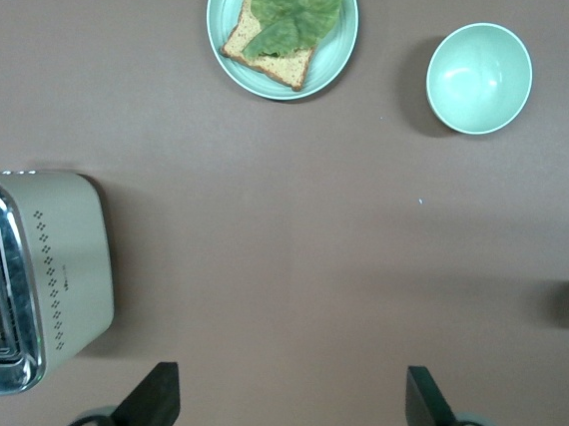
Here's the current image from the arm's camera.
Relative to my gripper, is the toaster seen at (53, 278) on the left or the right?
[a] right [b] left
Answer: [b]
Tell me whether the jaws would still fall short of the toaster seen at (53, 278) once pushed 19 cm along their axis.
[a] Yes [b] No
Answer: [a]
